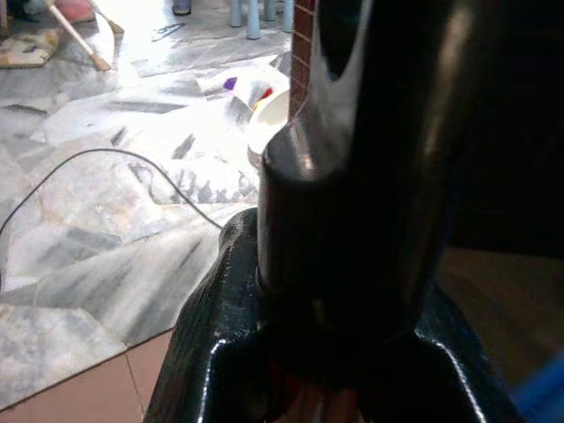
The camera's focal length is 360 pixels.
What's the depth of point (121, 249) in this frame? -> 104.0cm.
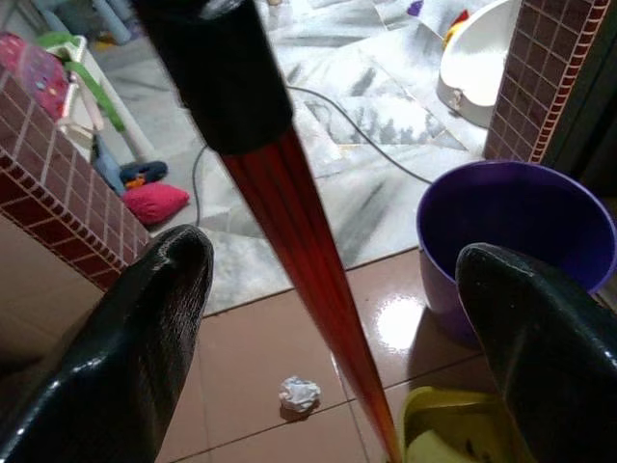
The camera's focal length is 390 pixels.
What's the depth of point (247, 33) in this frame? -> 6.3cm.
